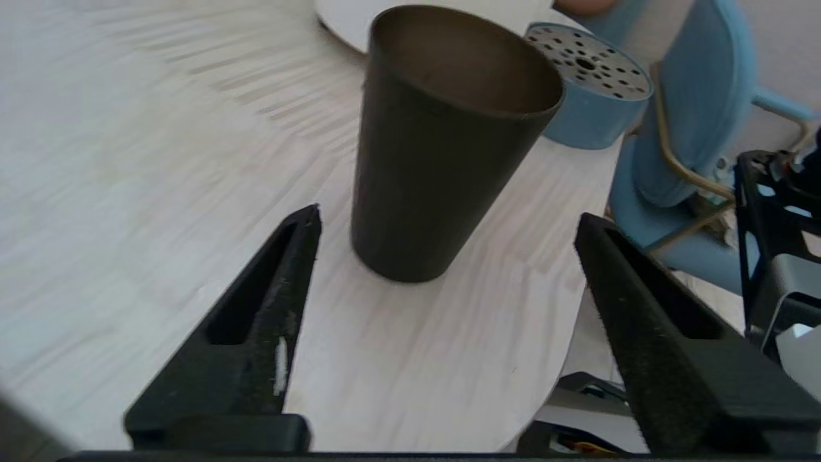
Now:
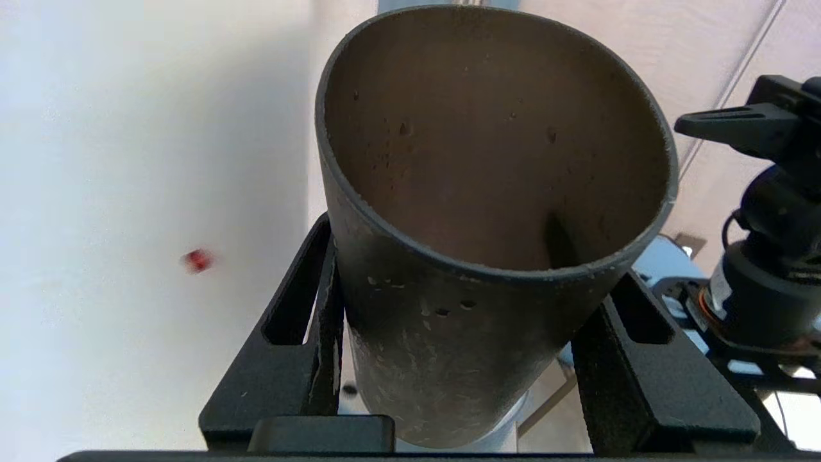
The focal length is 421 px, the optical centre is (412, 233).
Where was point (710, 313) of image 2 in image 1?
[789, 169]
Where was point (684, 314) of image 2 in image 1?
[764, 172]
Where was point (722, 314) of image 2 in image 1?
[799, 168]
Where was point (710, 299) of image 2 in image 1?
[793, 160]
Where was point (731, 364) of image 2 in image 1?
[788, 207]
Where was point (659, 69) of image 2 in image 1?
out of view
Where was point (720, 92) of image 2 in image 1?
out of view
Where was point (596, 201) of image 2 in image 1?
on the gripper
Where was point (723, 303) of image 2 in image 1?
[804, 159]
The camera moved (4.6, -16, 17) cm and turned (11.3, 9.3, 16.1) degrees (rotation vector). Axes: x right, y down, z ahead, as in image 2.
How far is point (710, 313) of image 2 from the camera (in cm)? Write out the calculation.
Same point in image 1: (789, 169)
Lens distortion: small
Corrected for the turn = (789, 169) rotated by (-11.3, -9.3, -16.1) degrees = (657, 175)
Parallax in y = 175 − 313 = -138 px
Pixels from centre = 175 − 233 = -58 px
Depth = (focal length × move down − pixels from centre × move ahead) ÷ parallax = (421 × (-16) − (-58) × 17) ÷ (-138) = (-6736 − (-986)) ÷ (-138) = -5750 ÷ (-138) = 41.7 cm
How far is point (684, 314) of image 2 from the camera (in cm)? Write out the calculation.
Same point in image 1: (764, 172)
Lens distortion: small
Corrected for the turn = (764, 172) rotated by (-11.3, -9.3, -16.1) degrees = (639, 183)
Parallax in y = 183 − 314 = -131 px
Pixels from centre = 183 − 233 = -50 px
Depth = (focal length × move down − pixels from centre × move ahead) ÷ parallax = (421 × (-16) − (-50) × 17) ÷ (-131) = (-6736 − (-850)) ÷ (-131) = -5886 ÷ (-131) = 44.9 cm
